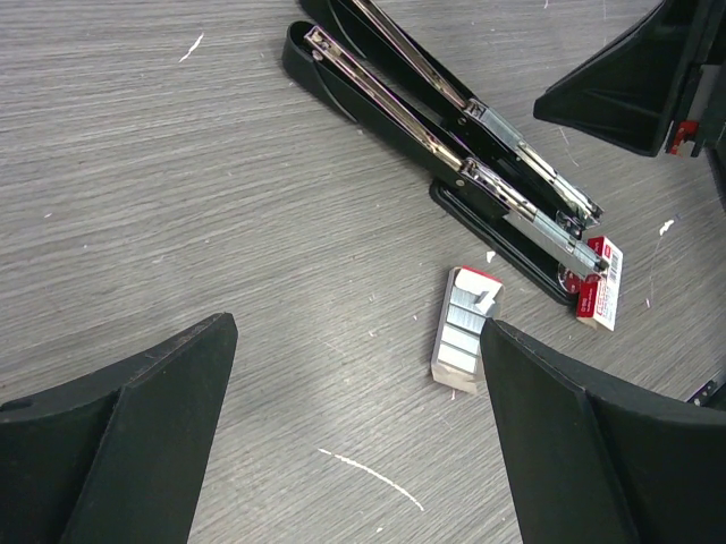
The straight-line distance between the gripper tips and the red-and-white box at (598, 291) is 26.6 cm.
